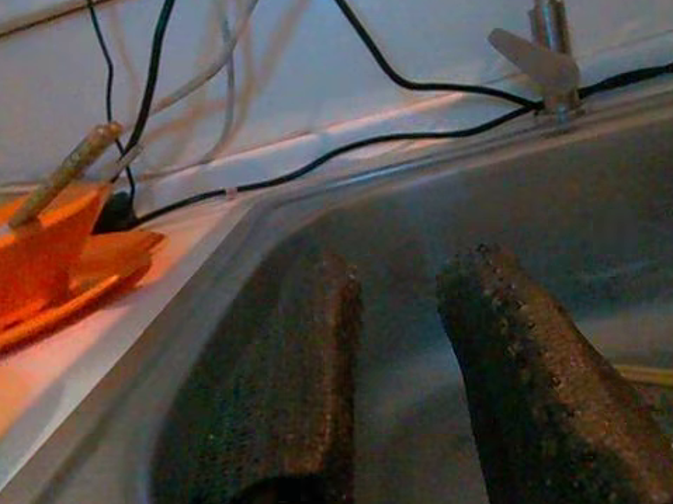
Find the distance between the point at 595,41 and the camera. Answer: Somewhere near 46.8 centimetres.
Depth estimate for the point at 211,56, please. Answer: I'd estimate 50.0 centimetres.
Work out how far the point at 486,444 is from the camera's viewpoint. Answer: About 7.9 centimetres from the camera.
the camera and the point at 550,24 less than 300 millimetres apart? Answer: no
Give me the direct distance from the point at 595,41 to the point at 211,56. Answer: About 34.0 centimetres.
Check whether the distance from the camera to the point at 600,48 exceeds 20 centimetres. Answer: yes
